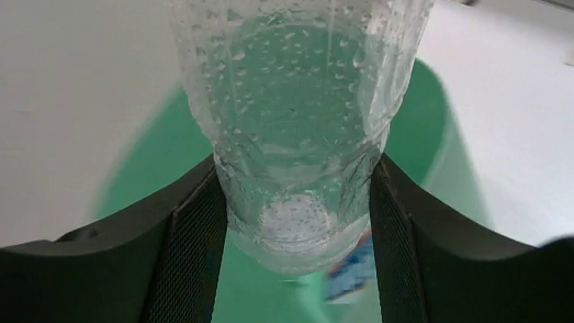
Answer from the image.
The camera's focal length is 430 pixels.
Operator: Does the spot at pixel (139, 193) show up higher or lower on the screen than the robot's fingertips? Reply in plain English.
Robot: In the frame, the spot at pixel (139, 193) appears lower than the robot's fingertips.
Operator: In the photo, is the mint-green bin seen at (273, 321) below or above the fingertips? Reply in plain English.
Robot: In the photo, the mint-green bin seen at (273, 321) is below the fingertips.
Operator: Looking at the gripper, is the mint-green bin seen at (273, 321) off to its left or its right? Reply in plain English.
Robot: Confirmed: left.
